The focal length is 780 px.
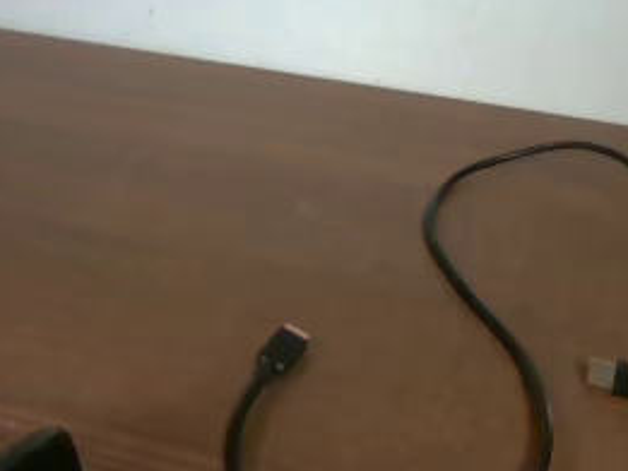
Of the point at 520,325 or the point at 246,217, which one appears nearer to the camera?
the point at 520,325

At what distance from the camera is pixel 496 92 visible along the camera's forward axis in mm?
611

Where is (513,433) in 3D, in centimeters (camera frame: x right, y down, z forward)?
(8.5, 8.4, 32.5)

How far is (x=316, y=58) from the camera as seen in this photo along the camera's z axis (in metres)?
0.65

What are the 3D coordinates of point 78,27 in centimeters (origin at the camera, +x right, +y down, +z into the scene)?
(-19.6, -17.9, 70.6)

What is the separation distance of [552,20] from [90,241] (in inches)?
14.12

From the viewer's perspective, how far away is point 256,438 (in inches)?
12.95

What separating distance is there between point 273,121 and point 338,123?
0.05 meters

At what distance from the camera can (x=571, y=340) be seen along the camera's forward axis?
37.4 centimetres

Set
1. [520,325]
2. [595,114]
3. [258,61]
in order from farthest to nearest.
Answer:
[258,61], [595,114], [520,325]

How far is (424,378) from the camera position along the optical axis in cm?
35.5

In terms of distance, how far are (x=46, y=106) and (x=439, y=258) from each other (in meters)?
0.32

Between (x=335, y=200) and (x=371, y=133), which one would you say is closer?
(x=335, y=200)

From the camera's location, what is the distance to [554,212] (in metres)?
0.47

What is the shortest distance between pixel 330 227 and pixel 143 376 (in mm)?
144

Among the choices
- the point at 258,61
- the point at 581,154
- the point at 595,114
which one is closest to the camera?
the point at 581,154

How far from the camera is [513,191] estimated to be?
1.631 ft

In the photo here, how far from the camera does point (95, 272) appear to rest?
0.43 metres

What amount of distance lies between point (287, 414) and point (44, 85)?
38.9 centimetres

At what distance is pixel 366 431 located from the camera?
330 mm

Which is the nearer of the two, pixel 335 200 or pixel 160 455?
pixel 160 455

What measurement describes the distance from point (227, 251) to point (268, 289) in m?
0.04

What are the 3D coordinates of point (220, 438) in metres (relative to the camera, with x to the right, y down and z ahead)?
(-0.035, 0.081, 0.330)
